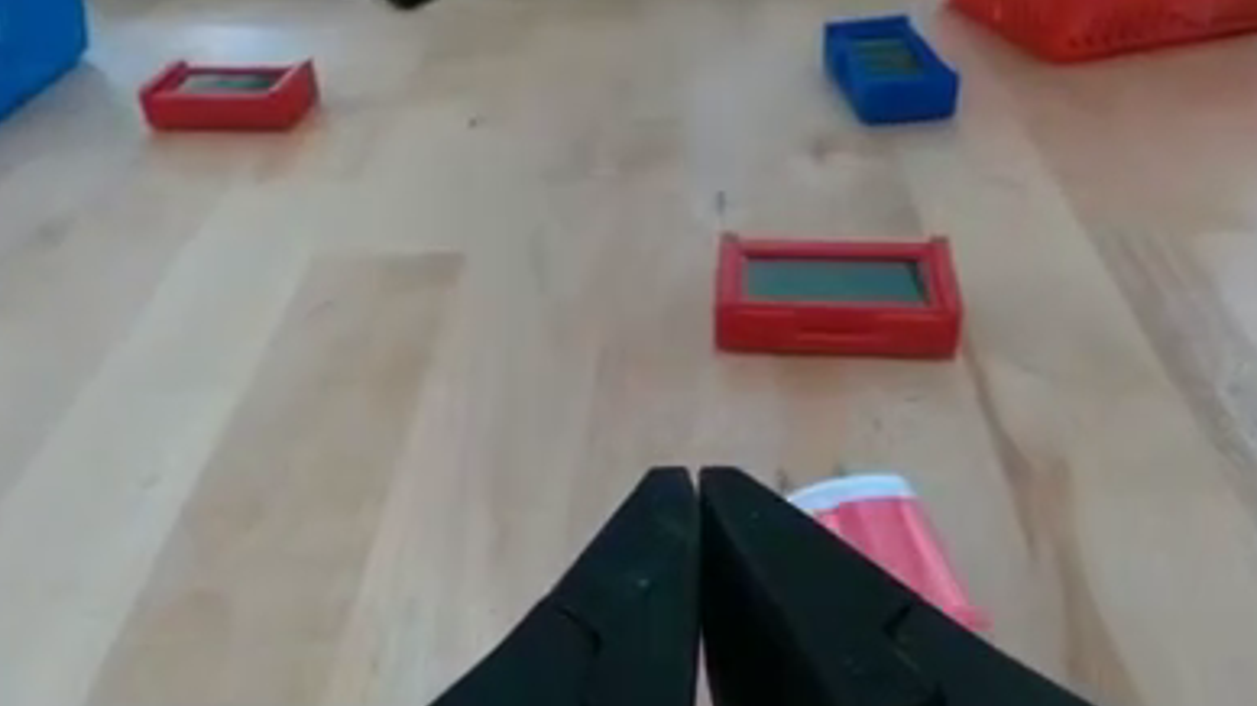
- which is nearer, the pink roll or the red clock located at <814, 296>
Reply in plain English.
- The pink roll is nearer the lens.
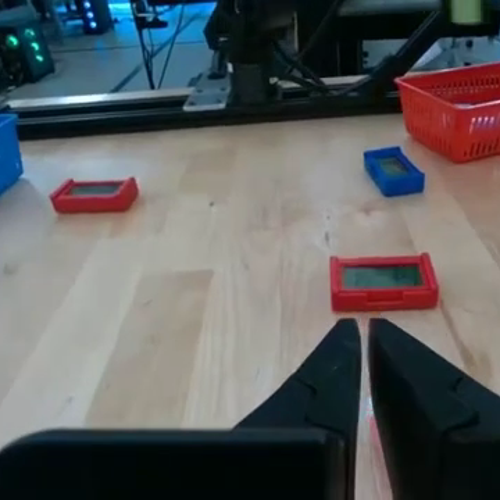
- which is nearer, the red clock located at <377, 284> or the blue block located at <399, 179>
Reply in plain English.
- The red clock is nearer the lens.
